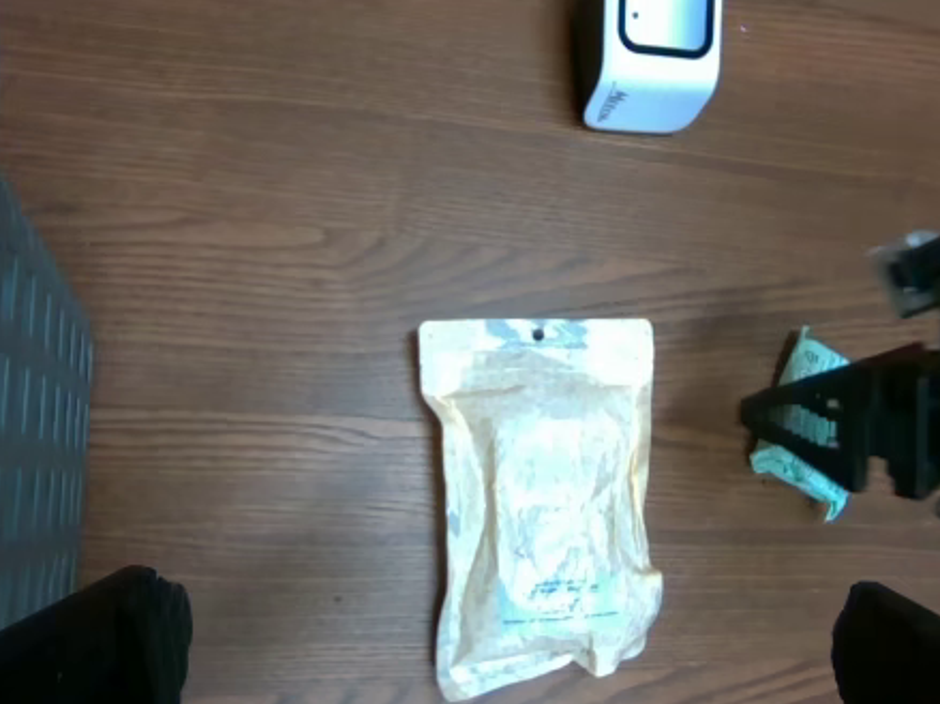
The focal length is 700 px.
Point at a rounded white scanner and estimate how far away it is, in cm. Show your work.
Position in the image: (645, 26)
Edge pixels: (577, 55), (720, 55)
Apparent size = 720 - 577 = 143 px
Actual size ≈ 10.0 cm
Distance = focal length · actual size / apparent size = 700 · 10.0 / 143 = 49.0 cm
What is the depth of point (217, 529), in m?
0.408
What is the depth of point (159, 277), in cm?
42.3
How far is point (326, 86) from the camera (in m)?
0.474
